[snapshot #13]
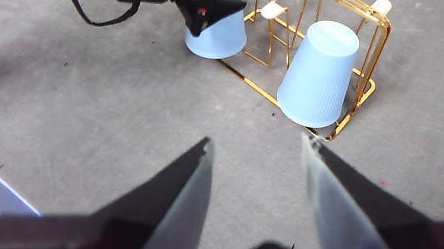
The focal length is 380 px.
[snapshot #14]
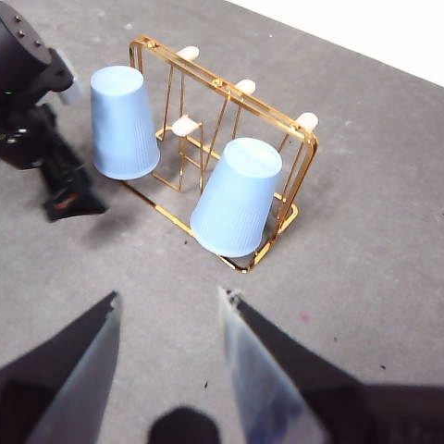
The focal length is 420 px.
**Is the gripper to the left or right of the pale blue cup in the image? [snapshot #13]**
left

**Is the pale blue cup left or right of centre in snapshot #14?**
left

